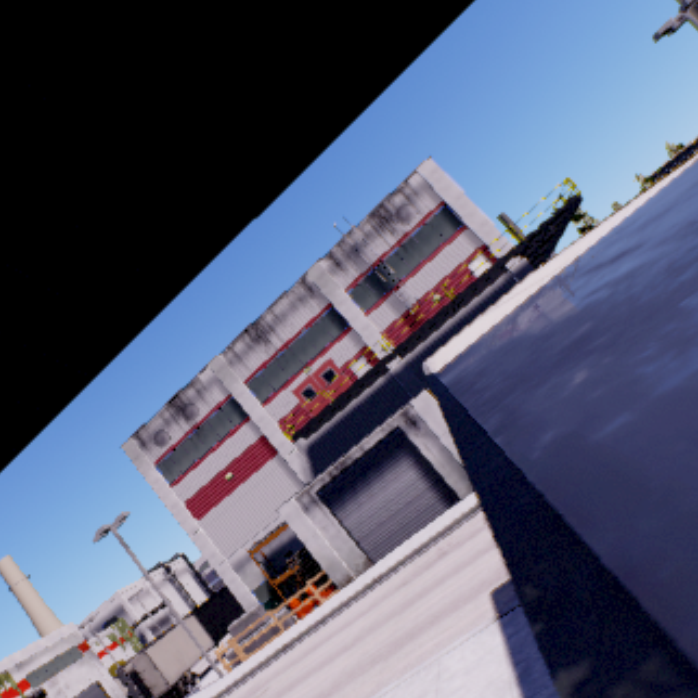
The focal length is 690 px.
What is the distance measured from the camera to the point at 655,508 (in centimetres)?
55

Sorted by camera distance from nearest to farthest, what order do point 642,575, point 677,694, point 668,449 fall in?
point 677,694 → point 642,575 → point 668,449

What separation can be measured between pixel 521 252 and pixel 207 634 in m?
30.6

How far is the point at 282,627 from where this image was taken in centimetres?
3245

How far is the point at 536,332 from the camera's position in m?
2.54

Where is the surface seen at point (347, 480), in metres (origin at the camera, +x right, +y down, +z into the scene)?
(-0.19, 6.36, 33.14)

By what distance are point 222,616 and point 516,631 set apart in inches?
1642

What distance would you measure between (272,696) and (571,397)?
2270 cm

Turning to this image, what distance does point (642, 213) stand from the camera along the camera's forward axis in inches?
176

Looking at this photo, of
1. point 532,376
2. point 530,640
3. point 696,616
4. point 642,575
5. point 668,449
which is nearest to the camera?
point 696,616

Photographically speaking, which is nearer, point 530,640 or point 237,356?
point 530,640

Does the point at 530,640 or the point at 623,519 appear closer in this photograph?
the point at 623,519

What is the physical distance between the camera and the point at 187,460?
139 feet

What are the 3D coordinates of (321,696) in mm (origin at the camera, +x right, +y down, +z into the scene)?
(-653, 8702, 16418)

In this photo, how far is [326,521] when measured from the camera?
32809 mm

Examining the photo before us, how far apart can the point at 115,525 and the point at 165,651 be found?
10279mm

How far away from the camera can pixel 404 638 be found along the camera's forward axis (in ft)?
54.0

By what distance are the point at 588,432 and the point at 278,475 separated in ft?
136

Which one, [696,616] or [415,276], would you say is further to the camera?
[415,276]

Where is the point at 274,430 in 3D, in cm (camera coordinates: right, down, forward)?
(-465, 500, 4151)

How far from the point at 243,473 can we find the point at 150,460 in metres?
6.36

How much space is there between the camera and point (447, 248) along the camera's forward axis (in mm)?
41177

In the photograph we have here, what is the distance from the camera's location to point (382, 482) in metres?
32.9
